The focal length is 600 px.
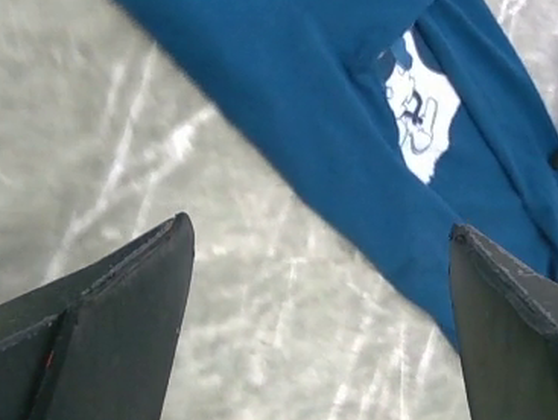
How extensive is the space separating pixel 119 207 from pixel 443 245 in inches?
9.67

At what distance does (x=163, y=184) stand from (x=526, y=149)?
1.187 ft

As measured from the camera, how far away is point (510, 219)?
19.88 inches

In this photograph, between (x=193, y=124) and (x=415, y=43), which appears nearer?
(x=193, y=124)

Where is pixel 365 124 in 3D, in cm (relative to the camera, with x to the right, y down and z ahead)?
(5.4, -5.3, 36.2)

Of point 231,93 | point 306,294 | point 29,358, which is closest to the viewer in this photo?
point 29,358

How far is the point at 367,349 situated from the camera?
1.309ft

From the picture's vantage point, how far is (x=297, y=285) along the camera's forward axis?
355 millimetres

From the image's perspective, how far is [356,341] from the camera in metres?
0.392

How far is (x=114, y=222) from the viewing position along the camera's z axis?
27.9 centimetres

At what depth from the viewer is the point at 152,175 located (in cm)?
28.9

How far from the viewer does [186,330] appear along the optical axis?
30.8 cm

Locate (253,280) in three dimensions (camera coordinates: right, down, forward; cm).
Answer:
(-1.3, 3.8, 33.3)

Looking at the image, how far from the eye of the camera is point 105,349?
0.101 metres

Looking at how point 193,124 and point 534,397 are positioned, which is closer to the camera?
point 534,397

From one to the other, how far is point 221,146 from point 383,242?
0.449 feet

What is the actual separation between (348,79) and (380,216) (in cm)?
9.1

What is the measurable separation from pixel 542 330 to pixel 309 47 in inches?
11.00

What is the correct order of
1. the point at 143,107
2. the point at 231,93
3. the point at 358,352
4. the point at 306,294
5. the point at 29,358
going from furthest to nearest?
the point at 358,352
the point at 306,294
the point at 231,93
the point at 143,107
the point at 29,358

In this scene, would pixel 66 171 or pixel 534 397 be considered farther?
pixel 66 171

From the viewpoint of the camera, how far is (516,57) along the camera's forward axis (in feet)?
1.586

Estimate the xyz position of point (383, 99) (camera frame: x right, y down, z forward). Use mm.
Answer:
(67, -70, 372)

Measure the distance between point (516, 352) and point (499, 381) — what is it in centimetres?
1.2
